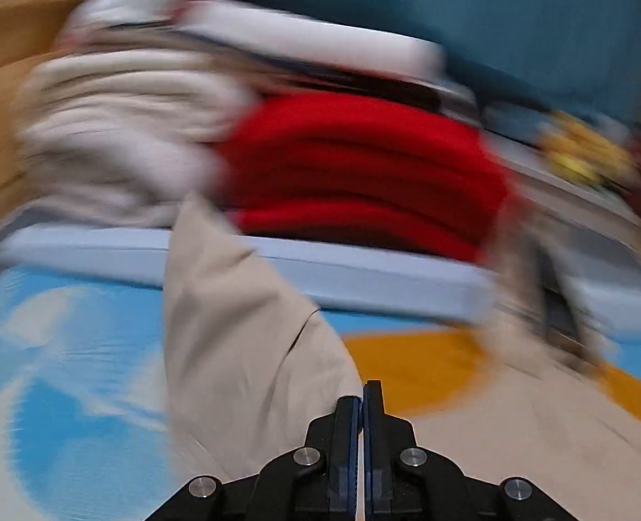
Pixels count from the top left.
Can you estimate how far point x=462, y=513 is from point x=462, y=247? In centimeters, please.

About 59.3 centimeters apart.

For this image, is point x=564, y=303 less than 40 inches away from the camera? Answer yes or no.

yes

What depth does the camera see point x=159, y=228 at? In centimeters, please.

Roughly 55.4 centimeters from the viewpoint.

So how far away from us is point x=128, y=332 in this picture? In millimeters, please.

Maybe 397 millimeters.

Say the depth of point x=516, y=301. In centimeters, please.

44.3 centimeters.

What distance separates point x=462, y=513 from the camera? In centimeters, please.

Roughly 5.1 centimeters.

